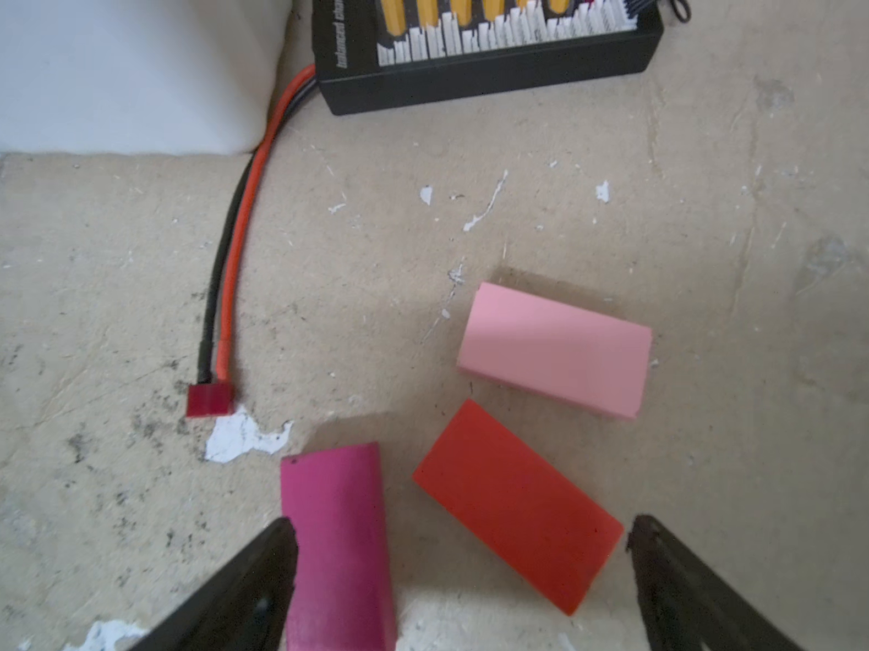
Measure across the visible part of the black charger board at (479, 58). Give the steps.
Actual size ≈ 13.8 cm
Edge pixels: (315, 58), (652, 58)
Size in pixels = 652 - 315 = 337 px
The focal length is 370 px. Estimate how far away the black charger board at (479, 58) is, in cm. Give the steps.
Depth = focal length * actual size / size in pixels = 370 * 13.8 / 337 = 15.2 cm
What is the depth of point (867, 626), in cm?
11.7
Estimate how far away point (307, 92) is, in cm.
16.1
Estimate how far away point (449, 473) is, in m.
0.12
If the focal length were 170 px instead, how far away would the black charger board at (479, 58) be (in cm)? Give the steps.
Depth = focal length * actual size / size in pixels = 170 * 13.8 / 337 = 7.0 cm
